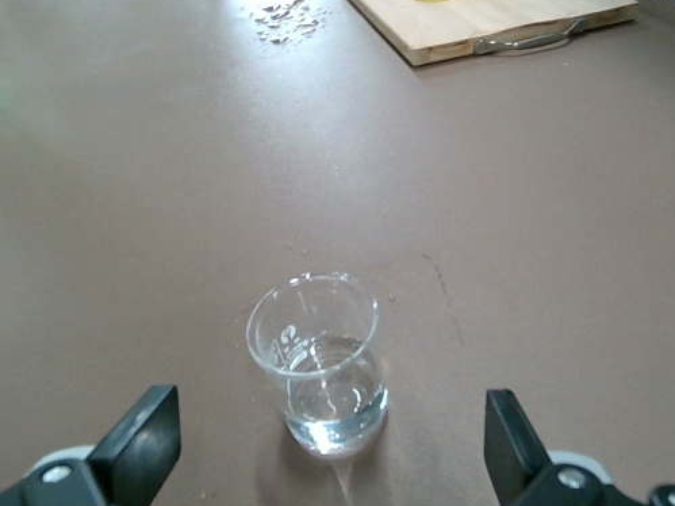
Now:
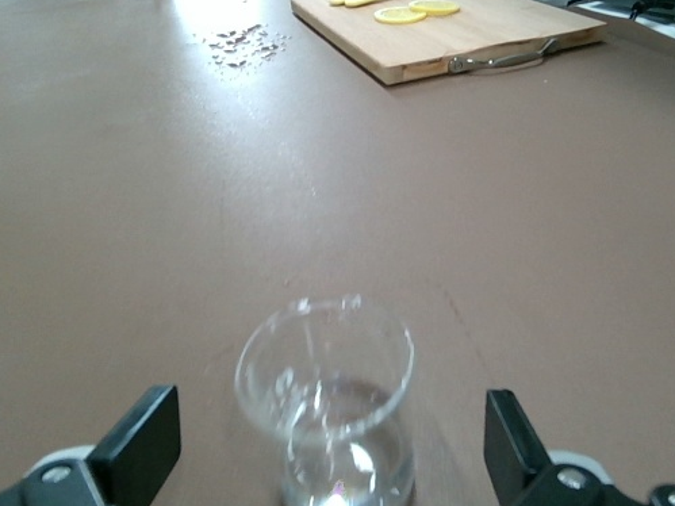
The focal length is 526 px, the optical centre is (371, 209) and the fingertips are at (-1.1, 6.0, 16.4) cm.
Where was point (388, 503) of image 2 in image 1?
[365, 426]
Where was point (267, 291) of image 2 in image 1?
[288, 258]
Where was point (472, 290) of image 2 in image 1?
[459, 265]
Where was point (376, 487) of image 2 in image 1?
[356, 413]
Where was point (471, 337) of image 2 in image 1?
[450, 305]
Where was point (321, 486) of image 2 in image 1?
[314, 411]
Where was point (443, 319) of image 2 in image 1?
[428, 290]
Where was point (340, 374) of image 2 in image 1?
[333, 330]
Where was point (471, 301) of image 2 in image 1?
[456, 274]
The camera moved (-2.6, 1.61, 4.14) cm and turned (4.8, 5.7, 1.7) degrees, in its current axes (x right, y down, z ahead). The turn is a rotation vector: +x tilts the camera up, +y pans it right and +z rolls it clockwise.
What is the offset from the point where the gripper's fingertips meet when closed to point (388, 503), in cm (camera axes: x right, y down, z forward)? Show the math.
Same point in image 1: (365, 426)
Lens distortion: small
With the camera's turn undone = (365, 426) rotated by (-4.8, -5.7, -1.7) degrees = (319, 482)
Disparity in x = 319 − 388 = -69 px
Pixels from centre = 319 − 371 = -52 px
Depth = (focal length × move right − pixels from centre × move ahead) ÷ disparity = (526 × (-2.6) − (-52) × 4.14) ÷ (-69) = (-1367.6 − (-215.28)) ÷ (-69) = -1152.32 ÷ (-69) = 16.7 cm
Right of the camera = (x − centre x) × depth ÷ focal length = (388 − 371) × 16.7 ÷ 526 = 0.5 cm
Down from the camera = (y − centre y) × depth ÷ focal length = (503 − 209) × 16.7 ÷ 526 = 9.3 cm
Offset = (right, down, depth) − fingertips = (0.5, 9.3, 16.7) − (-1.1, 6.0, 16.4) = (1.6, 3.3, 0.3) cm
Would the fingertips close on that exact spot? no
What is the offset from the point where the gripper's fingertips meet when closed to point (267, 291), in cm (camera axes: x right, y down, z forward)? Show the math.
Same point in image 1: (288, 258)
Lens distortion: small
With the camera's turn undone = (288, 258) rotated by (-4.8, -5.7, -1.7) degrees = (234, 308)
Disparity in x = 234 − 267 = -33 px
Pixels from centre = 234 − 371 = -137 px
Depth = (focal length × move right − pixels from centre × move ahead) ÷ disparity = (526 × (-2.6) − (-137) × 4.14) ÷ (-33) = (-1367.6 − (-567.18)) ÷ (-33) = -800.42 ÷ (-33) = 24.3 cm
Right of the camera = (x − centre x) × depth ÷ focal length = (267 − 371) × 24.3 ÷ 526 = -4.8 cm
Down from the camera = (y − centre y) × depth ÷ focal length = (291 − 209) × 24.3 ÷ 526 = 3.8 cm
Offset = (right, down, depth) − fingertips = (-4.8, 3.8, 24.3) − (-1.1, 6.0, 16.4) = (-3.7, -2.2, 7.9) cm
Would the fingertips close on that exact spot? no
